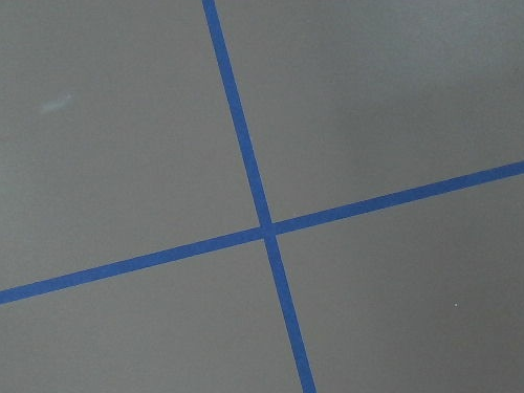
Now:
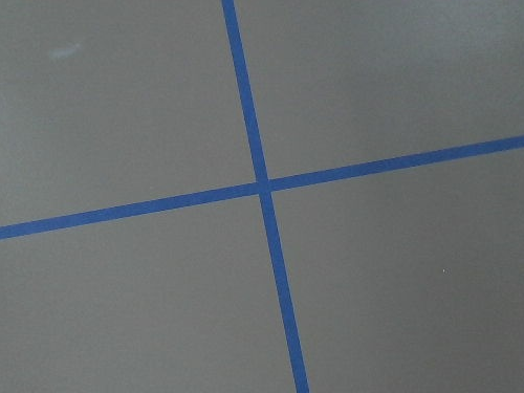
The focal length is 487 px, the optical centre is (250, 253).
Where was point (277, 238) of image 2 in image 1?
[285, 282]
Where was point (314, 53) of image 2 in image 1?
[311, 90]
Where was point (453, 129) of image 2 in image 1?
[456, 159]
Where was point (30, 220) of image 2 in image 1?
[33, 281]
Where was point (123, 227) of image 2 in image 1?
[127, 282]
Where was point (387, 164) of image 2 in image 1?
[391, 199]
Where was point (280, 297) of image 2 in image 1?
[292, 342]
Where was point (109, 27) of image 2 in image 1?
[99, 77]
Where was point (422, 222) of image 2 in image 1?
[431, 256]
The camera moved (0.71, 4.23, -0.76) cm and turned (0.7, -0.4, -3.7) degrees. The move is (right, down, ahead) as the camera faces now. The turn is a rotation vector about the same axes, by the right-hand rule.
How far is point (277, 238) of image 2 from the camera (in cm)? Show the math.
Match in image 1: (285, 282)
Lens distortion: small
Corrected for the turn = (285, 282) rotated by (-0.7, 0.4, 3.7) degrees = (286, 290)
Parallax in y = 290 - 238 = 52 px
Pixels from centre = 290 - 253 = 37 px
Depth = (focal length × move down - pixels from centre × move ahead) / parallax = (487 × 4.23 - 37 × (-0.76)) / 52 = (2060.01 - (-28.12)) / 52 = 2088.13 / 52 = 40.2 cm
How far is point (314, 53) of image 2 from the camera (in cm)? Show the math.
Match in image 1: (311, 90)
Lens distortion: small
Corrected for the turn = (311, 90) rotated by (-0.7, 0.4, 3.7) degrees = (324, 101)
Parallax in y = 101 - 53 = 48 px
Pixels from centre = 101 - 253 = -152 px
Depth = (focal length × move down - pixels from centre × move ahead) / parallax = (487 × 4.23 - (-152) × (-0.76)) / 48 = (2060.01 - 115.52) / 48 = 1944.49 / 48 = 40.5 cm
